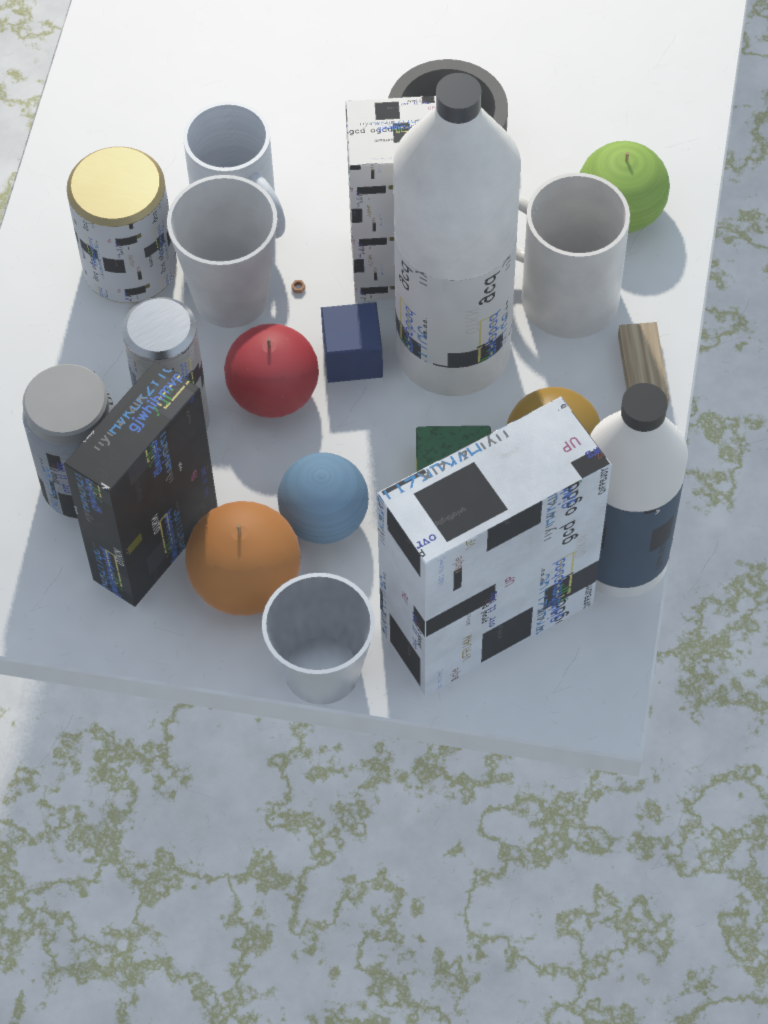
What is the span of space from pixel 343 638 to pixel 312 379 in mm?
203

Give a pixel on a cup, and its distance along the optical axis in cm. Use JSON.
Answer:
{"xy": [225, 234], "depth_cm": 189.0}

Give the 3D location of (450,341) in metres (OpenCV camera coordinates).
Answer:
(0.049, -0.125, 1.798)

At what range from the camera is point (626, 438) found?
162.7 cm

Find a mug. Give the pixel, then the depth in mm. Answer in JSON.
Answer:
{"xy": [568, 278], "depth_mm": 1819}

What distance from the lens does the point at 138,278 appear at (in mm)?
1879

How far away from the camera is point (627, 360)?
1860 millimetres

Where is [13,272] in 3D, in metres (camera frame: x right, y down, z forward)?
(-0.292, -0.189, 1.926)

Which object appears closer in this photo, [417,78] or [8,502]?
[8,502]

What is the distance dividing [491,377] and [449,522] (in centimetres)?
30.4

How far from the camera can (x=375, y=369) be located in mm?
1861

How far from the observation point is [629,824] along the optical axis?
240.7 centimetres

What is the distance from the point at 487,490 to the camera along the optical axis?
5.223 feet

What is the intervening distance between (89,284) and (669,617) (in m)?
0.851

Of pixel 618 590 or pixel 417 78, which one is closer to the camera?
pixel 618 590

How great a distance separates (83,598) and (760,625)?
0.948 metres

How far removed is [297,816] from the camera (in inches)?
95.11

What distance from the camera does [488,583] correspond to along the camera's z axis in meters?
1.645

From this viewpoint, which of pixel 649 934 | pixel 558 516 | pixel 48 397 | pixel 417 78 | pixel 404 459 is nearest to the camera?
pixel 558 516
